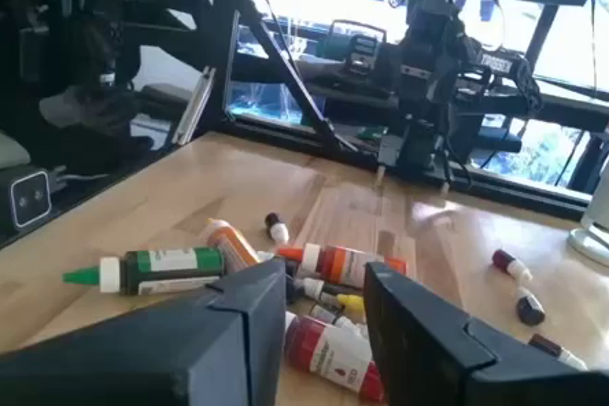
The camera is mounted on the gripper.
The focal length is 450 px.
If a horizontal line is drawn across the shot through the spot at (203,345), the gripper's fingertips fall above it.
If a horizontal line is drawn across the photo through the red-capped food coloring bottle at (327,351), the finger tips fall above it.
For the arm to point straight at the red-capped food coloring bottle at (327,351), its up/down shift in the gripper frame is 5.7 inches down.
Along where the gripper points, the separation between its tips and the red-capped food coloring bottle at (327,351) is 5.9 inches.
